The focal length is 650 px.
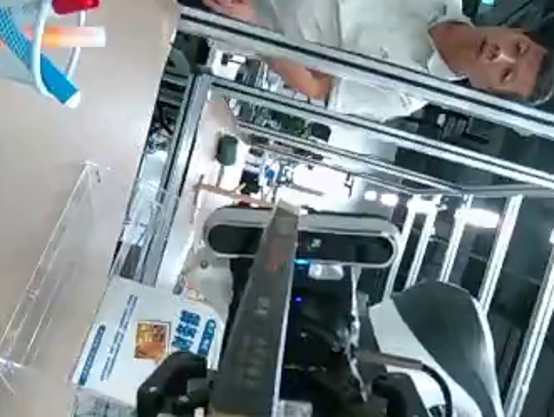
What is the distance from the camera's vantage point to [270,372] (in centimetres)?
13.6

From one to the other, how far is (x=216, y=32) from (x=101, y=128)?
0.377 meters

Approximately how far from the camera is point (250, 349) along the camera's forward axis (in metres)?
0.146

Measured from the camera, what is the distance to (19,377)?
907mm

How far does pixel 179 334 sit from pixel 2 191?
33.4 cm

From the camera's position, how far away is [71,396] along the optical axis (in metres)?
1.244

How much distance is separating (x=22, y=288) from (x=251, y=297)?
737mm

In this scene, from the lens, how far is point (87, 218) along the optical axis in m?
1.040

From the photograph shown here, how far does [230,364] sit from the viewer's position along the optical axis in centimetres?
13.9

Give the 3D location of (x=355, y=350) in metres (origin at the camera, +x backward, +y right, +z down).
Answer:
(-0.353, 0.043, 0.078)

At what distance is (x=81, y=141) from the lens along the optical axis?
36.07 inches

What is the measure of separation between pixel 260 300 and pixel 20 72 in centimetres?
38.3

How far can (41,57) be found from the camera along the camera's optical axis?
0.467 meters

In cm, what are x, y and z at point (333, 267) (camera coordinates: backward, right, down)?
(-35.2, 3.1, 3.2)

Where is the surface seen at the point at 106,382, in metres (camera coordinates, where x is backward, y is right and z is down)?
(-0.857, -0.228, 0.233)

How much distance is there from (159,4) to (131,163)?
0.969ft

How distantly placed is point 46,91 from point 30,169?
0.988 ft

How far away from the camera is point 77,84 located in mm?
841
